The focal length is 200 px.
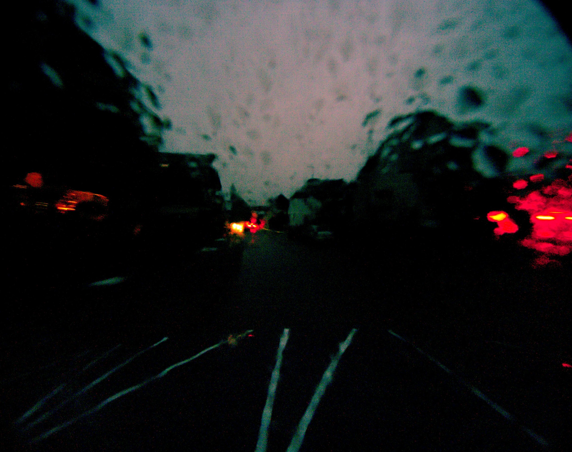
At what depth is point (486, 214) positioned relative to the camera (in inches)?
367

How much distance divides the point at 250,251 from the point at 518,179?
141ft

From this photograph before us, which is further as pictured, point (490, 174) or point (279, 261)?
point (490, 174)

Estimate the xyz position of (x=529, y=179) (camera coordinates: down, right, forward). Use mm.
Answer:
(-7248, 36484, 30204)

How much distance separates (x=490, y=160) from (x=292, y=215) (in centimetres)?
2595

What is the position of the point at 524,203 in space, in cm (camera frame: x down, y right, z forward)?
(-351, 3365, 2854)

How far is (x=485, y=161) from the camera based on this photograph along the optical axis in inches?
373

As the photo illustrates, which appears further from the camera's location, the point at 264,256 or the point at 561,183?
the point at 561,183

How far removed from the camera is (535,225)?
1433cm

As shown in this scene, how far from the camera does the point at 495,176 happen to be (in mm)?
9010

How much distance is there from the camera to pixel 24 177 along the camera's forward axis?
6833 millimetres

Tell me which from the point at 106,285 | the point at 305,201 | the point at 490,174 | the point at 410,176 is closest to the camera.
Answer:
the point at 106,285

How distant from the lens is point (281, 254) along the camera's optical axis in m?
11.1

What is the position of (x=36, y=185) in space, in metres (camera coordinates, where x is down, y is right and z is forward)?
(-1.52, -8.95, 7.16)

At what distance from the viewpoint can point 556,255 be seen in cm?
702

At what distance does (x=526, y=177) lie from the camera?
100ft

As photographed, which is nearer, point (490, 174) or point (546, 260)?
point (546, 260)

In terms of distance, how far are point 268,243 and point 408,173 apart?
12000 mm

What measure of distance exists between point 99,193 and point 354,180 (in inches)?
588

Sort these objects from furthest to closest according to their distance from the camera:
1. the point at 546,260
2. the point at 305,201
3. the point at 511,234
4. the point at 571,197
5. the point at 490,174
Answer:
the point at 305,201, the point at 571,197, the point at 490,174, the point at 511,234, the point at 546,260

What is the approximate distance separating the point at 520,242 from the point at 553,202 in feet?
60.7

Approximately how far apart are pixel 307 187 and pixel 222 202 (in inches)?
923

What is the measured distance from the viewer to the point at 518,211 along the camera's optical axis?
25098mm
